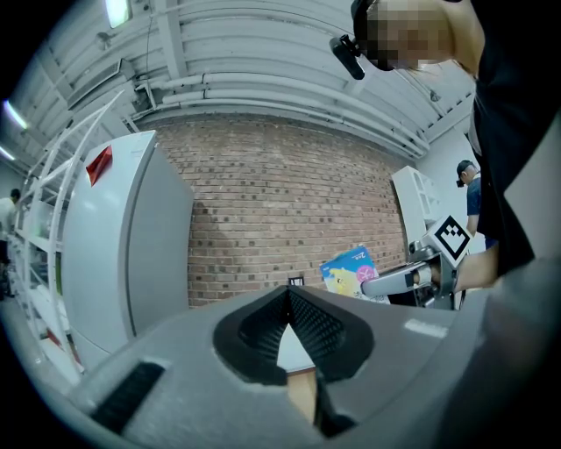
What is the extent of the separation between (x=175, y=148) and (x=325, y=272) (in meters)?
1.501

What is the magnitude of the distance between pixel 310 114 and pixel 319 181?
0.930m

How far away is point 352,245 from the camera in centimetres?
107.0

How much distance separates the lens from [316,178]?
114.4 cm

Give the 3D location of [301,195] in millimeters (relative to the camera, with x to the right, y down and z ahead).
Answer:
(157, -218, 1071)

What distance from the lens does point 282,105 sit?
42.75 inches

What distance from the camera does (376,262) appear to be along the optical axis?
1.086m

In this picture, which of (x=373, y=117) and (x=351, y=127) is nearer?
(x=373, y=117)

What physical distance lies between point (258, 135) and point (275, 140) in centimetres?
17.9

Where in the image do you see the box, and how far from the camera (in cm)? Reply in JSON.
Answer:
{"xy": [348, 271], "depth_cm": 20.4}

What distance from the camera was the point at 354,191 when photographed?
121.1cm

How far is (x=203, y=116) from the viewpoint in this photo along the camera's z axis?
107.5cm

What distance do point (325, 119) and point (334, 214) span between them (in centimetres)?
124.3

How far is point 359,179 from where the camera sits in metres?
1.273

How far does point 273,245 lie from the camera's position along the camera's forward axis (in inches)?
36.76

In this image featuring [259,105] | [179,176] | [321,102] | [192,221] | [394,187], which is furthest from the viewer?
[394,187]

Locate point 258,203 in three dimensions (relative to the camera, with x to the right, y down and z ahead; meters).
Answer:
(-0.187, -0.140, 0.980)

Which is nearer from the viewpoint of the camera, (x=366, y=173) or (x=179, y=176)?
(x=179, y=176)
